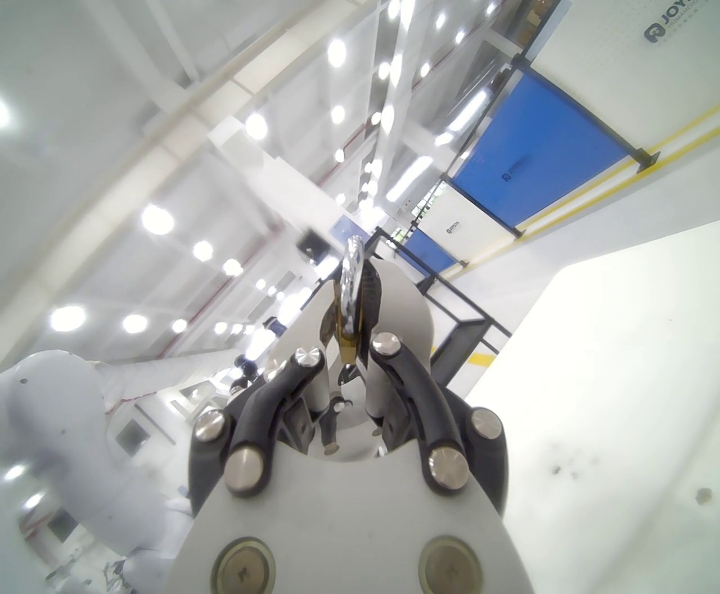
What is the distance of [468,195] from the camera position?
116.94 inches

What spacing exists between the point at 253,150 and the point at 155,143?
946mm

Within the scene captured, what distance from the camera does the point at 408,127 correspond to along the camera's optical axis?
17.541ft

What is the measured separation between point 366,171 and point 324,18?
124.09 inches

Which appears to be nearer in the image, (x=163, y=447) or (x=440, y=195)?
(x=440, y=195)

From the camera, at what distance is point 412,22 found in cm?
344.7

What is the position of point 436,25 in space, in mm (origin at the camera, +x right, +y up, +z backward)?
(1284, 4073, -3943)

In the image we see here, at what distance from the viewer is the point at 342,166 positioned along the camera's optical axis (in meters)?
5.202

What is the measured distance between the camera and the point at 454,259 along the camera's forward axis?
406.7cm

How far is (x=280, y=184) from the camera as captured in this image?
3.187m

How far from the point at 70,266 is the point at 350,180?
4.665 m

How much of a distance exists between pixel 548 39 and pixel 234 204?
12.863ft

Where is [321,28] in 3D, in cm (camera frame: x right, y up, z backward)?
(-36.1, 284.4, -282.0)

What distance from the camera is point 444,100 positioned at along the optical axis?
5.479 meters

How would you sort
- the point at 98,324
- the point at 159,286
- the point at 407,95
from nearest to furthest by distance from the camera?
1. the point at 98,324
2. the point at 159,286
3. the point at 407,95

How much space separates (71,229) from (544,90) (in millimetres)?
4165

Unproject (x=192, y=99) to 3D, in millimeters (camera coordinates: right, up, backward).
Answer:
(-1647, 1910, -2637)

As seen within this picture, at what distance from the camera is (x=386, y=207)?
6.269 meters

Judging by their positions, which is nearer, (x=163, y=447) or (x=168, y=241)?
(x=168, y=241)

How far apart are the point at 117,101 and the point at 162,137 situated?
44.8 cm

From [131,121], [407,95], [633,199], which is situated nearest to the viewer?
[633,199]

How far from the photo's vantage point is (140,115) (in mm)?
2528

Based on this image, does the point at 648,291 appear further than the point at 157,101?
No
